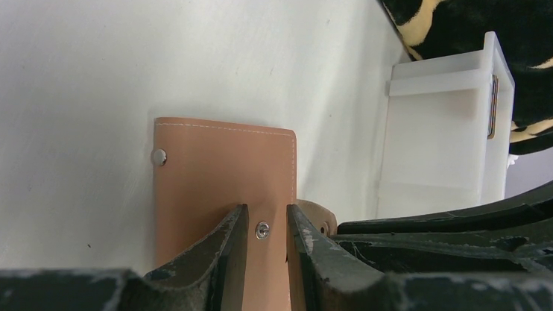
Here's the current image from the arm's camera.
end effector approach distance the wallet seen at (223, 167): 1.0 centimeters
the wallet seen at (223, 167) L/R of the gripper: left
